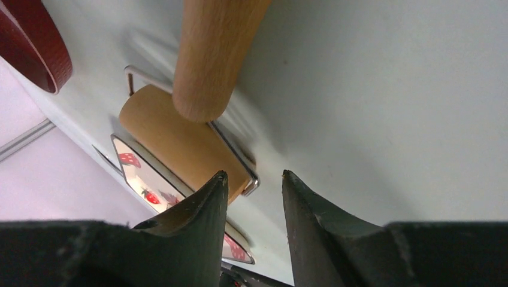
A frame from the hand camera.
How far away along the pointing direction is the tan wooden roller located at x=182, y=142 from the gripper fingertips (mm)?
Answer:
23 millimetres
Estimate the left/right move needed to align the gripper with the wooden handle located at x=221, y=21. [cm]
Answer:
1.1 centimetres left
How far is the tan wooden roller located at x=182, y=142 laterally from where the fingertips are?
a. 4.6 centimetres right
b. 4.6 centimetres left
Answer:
b.
